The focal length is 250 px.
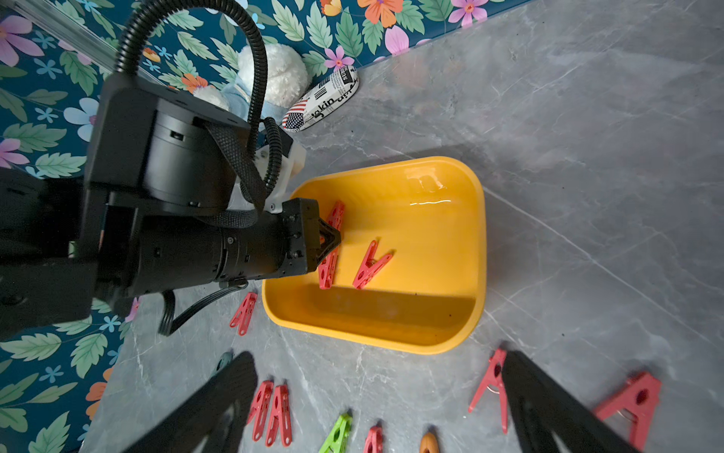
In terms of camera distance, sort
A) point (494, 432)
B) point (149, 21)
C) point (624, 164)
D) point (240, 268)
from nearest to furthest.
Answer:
point (149, 21) → point (240, 268) → point (494, 432) → point (624, 164)

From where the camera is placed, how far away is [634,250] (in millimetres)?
206

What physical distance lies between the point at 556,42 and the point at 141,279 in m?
0.443

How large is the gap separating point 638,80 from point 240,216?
1.244ft

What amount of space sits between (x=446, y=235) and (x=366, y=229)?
0.333 feet

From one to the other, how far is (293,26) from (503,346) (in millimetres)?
540

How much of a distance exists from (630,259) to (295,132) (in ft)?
1.625

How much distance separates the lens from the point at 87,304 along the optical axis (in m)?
0.113

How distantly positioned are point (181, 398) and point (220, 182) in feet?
1.392

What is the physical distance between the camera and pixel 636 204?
21.5 centimetres

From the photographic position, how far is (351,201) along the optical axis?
0.325 metres

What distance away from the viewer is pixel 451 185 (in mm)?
265

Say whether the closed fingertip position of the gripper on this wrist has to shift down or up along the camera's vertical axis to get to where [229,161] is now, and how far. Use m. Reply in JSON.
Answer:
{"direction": "up", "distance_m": 0.080}

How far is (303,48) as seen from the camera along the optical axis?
0.478 meters

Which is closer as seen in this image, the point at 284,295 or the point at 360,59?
the point at 284,295

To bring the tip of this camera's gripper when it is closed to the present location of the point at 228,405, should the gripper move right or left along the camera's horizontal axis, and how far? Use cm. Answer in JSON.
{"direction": "left", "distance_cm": 4.9}

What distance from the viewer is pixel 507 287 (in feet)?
0.783

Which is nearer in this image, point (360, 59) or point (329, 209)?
point (329, 209)

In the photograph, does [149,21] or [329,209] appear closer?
[149,21]

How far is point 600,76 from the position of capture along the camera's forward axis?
265mm

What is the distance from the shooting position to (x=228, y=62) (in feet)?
1.729

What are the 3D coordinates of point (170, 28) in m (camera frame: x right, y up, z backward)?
(-0.384, 0.342, -0.482)

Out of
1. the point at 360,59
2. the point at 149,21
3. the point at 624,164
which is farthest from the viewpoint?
the point at 360,59

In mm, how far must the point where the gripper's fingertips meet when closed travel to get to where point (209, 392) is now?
53

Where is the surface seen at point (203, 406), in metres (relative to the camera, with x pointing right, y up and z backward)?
(-0.049, -0.051, -0.074)

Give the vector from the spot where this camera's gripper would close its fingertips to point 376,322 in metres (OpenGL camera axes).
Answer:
(0.006, -0.050, -0.173)

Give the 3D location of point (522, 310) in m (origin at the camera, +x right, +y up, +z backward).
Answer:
(0.135, -0.075, -0.227)
